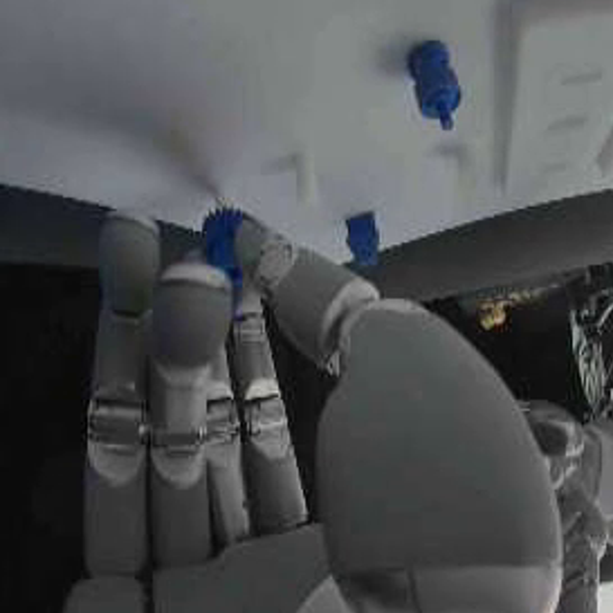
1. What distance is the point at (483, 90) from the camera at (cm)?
9.1 cm
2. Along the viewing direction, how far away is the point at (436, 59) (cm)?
7.4 cm
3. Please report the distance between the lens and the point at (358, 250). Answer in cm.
18.3 cm
